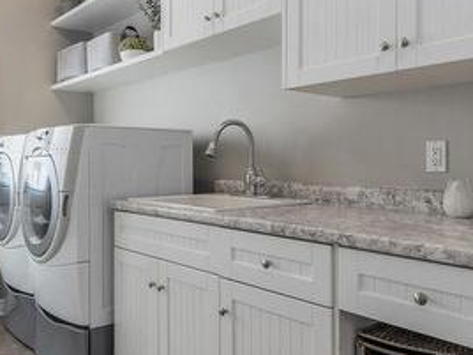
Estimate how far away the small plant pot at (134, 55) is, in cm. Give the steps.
Endpoints: (120, 59), (147, 51)
Real size ≈ 16.4 cm
Size in pixels = √((147 − 120)² + (59 − 51)²) = 28 px
Focal length ≈ 490 px
Distance = focal length × real size ÷ size in pixels = 490 × 16.4 ÷ 28 = 287.0 cm
